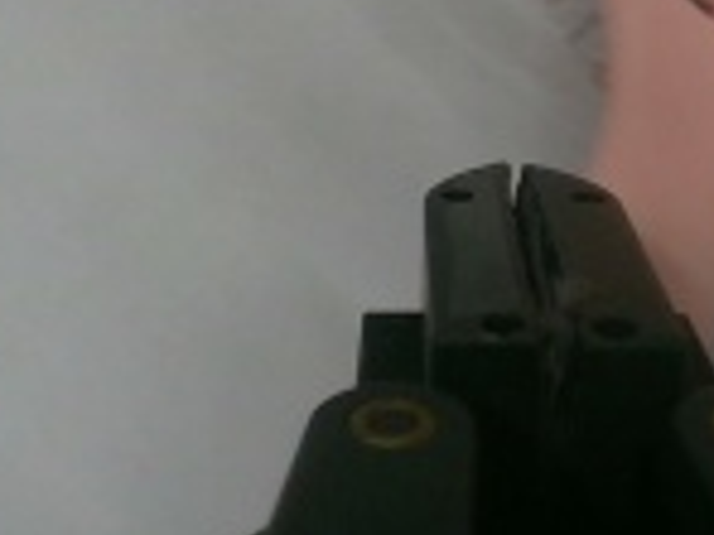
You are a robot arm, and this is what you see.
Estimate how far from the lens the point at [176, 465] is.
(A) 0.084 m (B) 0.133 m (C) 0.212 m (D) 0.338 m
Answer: (B) 0.133 m
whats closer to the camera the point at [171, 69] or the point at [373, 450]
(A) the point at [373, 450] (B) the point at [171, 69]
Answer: (A) the point at [373, 450]
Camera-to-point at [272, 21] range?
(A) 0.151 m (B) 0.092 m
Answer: (A) 0.151 m
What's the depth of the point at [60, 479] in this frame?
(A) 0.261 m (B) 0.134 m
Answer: (B) 0.134 m
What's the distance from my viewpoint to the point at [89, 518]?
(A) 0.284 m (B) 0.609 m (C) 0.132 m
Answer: (C) 0.132 m
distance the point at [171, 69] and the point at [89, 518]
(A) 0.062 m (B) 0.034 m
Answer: (A) 0.062 m
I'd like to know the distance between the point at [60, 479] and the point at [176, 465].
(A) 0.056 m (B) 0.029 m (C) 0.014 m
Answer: (C) 0.014 m
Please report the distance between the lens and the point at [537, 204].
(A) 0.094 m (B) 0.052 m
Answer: (A) 0.094 m
